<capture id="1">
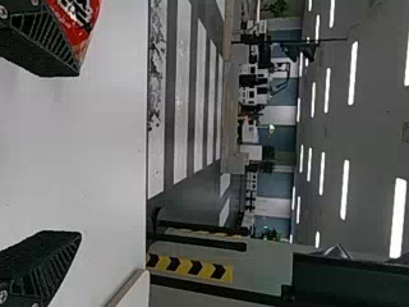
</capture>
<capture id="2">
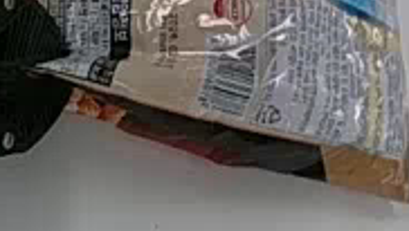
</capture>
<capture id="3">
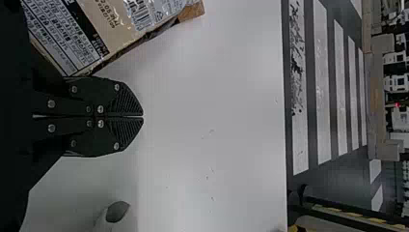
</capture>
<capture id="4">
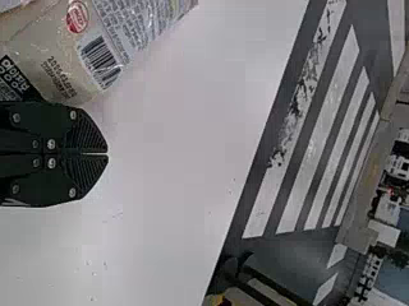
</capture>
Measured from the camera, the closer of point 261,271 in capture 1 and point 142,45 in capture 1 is point 142,45 in capture 1.
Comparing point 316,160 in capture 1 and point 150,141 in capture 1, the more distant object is point 316,160 in capture 1.
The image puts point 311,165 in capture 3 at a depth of 2.5 m.
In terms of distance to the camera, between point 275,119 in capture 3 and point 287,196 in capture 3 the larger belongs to point 287,196 in capture 3.
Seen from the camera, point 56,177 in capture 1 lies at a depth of 0.3 m.
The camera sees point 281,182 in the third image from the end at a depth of 0.2 m.
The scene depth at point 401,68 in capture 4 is 5.4 m.
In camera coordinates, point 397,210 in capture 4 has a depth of 7.7 m.
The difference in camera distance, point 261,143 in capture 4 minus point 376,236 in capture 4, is -4.7 m.
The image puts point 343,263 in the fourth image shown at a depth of 7.5 m.
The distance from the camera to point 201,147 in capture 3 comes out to 0.3 m.
